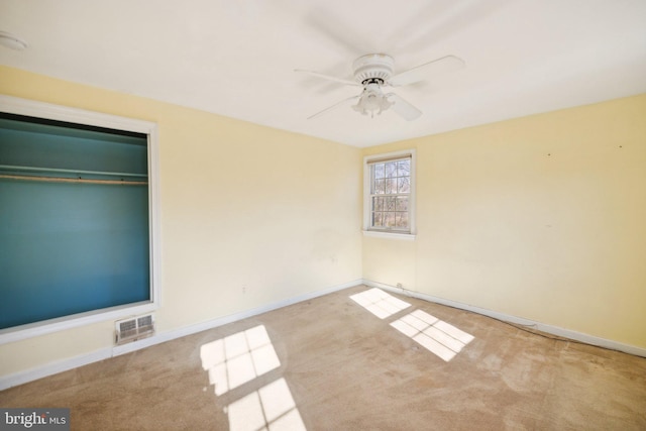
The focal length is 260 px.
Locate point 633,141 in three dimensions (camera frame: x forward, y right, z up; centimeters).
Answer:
(244, 287, 68)

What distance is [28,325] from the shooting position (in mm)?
2139

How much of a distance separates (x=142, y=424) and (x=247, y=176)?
243 cm

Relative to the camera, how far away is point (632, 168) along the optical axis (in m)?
2.44

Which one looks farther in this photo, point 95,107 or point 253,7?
point 95,107

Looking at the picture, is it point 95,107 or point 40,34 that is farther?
point 95,107

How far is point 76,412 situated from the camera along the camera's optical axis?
1770 mm

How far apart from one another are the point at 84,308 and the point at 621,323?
5338mm

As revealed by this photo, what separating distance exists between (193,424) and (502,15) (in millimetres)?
3037

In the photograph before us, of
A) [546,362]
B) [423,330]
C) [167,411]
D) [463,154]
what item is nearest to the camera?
[167,411]

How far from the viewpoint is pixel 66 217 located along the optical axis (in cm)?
262

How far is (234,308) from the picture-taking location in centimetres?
319

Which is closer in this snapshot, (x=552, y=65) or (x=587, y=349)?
(x=552, y=65)

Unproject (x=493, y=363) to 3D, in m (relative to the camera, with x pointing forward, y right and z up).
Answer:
(2.31, 1.49, -1.30)

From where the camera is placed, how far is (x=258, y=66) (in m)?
1.98

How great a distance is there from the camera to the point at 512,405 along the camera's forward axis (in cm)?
184

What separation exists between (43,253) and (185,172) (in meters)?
1.50

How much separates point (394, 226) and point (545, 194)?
6.53 ft

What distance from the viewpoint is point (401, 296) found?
406 centimetres

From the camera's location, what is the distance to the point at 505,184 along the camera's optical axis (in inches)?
124

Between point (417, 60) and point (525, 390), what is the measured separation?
2.57 metres

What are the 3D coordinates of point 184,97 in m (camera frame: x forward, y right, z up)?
(2.57, -1.35, 1.15)

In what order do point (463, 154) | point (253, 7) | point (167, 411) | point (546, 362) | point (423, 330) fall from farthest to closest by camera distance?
point (463, 154) > point (423, 330) > point (546, 362) > point (167, 411) > point (253, 7)
